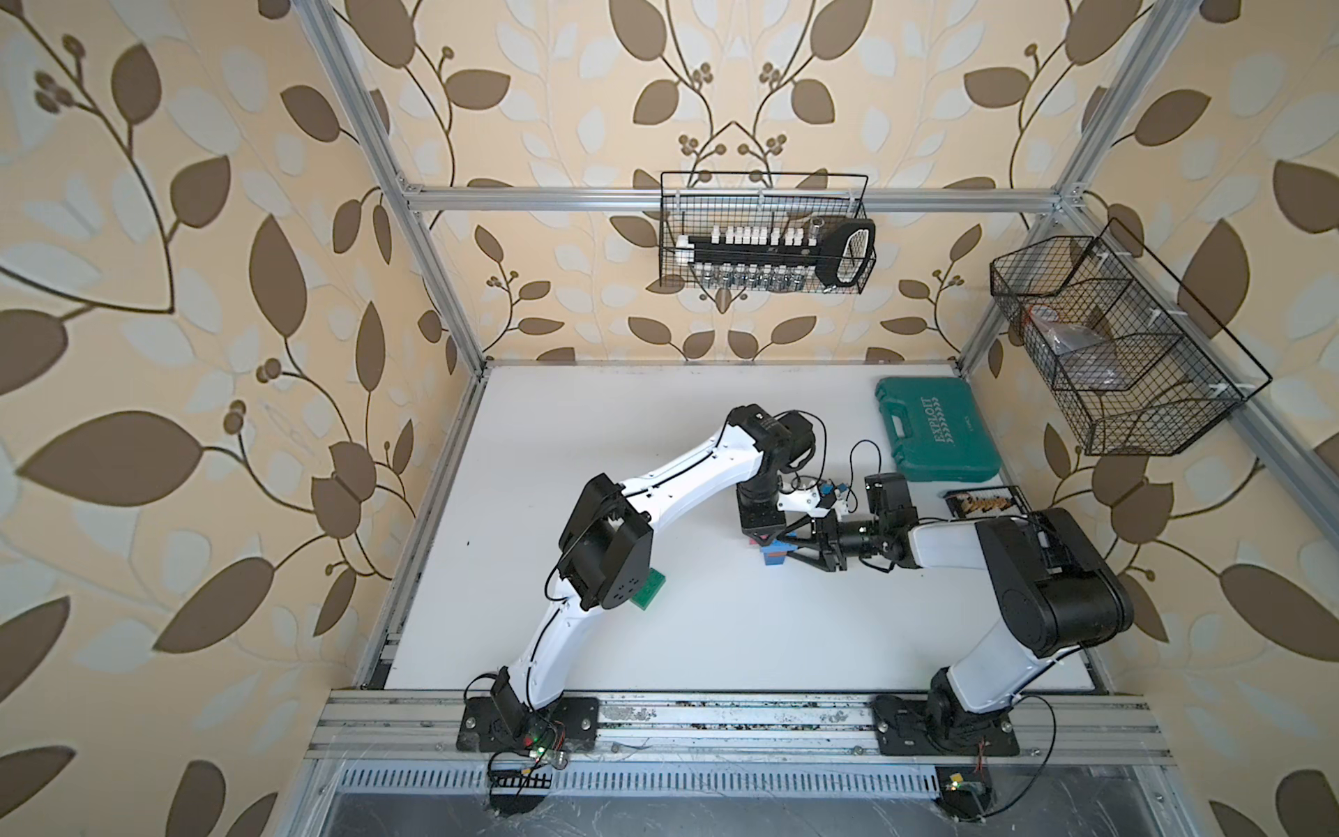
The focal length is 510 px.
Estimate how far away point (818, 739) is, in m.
0.745
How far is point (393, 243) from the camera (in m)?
0.947
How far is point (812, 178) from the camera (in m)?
0.918
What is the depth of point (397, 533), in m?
0.963
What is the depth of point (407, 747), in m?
0.741
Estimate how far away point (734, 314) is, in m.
1.152
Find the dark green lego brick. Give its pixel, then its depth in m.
(653, 582), 0.882 m
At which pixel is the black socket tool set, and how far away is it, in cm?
(827, 252), 84.8 cm
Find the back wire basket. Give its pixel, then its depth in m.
(692, 204), 0.926 m
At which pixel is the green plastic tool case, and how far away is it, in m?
(938, 430), 1.036 m
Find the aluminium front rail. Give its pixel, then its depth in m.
(342, 728), 0.765 m
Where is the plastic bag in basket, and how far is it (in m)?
(1083, 357), 0.710 m
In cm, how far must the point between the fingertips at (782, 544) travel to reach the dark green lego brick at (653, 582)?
23.0
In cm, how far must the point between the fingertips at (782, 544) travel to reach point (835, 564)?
9.3
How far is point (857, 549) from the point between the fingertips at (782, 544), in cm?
12.7
